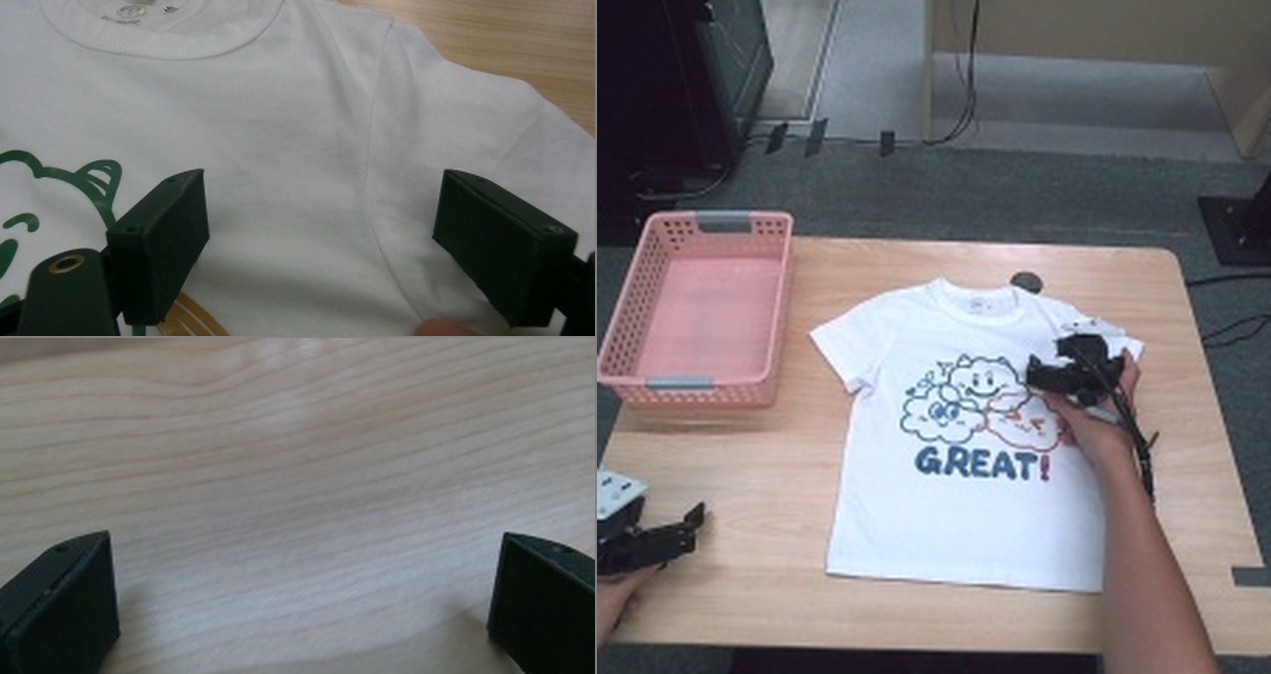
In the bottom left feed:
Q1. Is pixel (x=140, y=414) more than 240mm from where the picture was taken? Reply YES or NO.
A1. NO

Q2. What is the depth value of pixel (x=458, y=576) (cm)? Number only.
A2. 11.1

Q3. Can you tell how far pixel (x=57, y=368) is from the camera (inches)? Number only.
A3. 5.5

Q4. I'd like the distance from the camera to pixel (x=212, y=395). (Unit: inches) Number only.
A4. 5.4

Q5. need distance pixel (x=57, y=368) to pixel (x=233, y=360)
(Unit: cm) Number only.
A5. 5.5

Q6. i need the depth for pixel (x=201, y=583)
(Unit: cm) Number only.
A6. 10.6

